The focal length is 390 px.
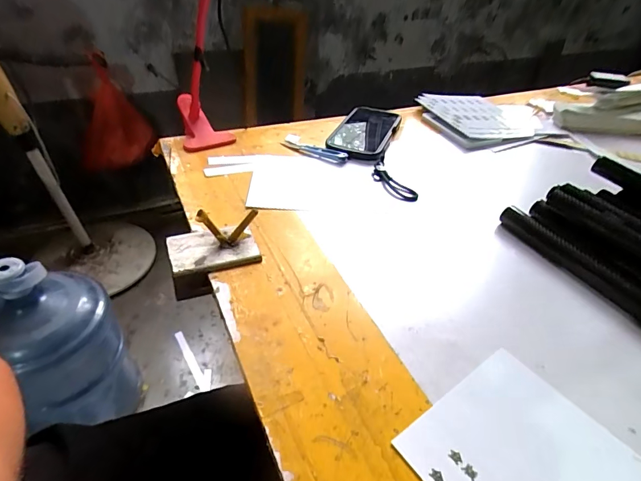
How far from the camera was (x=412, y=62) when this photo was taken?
1.80 meters

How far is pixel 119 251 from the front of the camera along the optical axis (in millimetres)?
1354

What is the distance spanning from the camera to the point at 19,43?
115.0 cm

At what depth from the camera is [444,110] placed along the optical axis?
2.250ft

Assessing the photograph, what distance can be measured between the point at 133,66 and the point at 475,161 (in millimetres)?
1214

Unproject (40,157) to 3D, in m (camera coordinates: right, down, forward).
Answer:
(-0.766, -0.228, 1.072)

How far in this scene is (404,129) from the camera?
613 mm

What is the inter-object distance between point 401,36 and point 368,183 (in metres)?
1.43

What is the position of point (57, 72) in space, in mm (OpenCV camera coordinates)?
(-805, -512, 1197)

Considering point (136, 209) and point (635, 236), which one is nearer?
point (635, 236)

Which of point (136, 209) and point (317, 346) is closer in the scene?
point (317, 346)

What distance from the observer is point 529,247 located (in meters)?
0.41

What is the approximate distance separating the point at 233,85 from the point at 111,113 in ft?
1.39

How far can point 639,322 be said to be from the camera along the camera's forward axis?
0.35 m

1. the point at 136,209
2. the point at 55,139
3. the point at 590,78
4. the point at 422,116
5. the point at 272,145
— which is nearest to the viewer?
the point at 272,145

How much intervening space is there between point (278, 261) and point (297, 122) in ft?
1.06

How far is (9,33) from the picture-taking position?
113.8 cm

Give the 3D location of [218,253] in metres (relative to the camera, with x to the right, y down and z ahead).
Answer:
(-0.097, 0.012, 0.372)

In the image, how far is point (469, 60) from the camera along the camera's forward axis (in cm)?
187.7

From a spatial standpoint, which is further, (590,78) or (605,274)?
(590,78)

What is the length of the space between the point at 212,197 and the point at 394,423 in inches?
12.14

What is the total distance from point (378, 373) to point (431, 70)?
6.213 feet

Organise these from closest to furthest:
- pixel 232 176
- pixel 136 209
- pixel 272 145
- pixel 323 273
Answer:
pixel 323 273 < pixel 232 176 < pixel 272 145 < pixel 136 209
